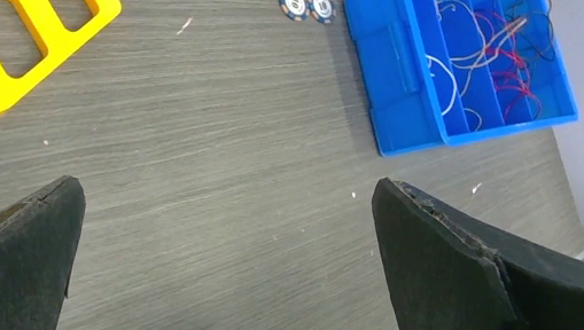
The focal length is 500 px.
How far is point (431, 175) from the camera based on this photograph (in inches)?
24.49

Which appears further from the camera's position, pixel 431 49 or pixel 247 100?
pixel 431 49

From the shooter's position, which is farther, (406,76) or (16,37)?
(406,76)

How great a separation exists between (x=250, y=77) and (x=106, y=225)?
192 millimetres

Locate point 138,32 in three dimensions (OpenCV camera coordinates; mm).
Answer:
(-126, -109, 390)

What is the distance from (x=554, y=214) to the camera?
0.815 meters

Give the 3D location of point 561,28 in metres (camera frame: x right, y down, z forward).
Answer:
(0.460, -0.237, 0.875)

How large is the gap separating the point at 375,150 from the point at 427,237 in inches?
17.81

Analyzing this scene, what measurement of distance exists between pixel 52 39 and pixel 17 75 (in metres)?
0.034

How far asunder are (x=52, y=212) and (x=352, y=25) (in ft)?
1.630

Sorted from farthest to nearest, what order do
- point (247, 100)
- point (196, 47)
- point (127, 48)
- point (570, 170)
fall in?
1. point (570, 170)
2. point (247, 100)
3. point (196, 47)
4. point (127, 48)

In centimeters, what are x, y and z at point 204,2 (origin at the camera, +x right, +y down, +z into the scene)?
(-8.0, -14.9, 43.9)

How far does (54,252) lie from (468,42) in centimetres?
62.3

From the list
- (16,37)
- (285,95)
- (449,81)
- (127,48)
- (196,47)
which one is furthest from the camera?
(449,81)

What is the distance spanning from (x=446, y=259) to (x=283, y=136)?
377 millimetres

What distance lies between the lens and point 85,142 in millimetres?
349

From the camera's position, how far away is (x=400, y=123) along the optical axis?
21.19 inches

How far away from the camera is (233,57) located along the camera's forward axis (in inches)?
17.73

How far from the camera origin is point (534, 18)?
0.739 m

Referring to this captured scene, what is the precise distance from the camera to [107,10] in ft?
1.176

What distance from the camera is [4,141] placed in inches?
12.32

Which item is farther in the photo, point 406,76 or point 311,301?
point 406,76

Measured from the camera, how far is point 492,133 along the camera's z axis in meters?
0.557
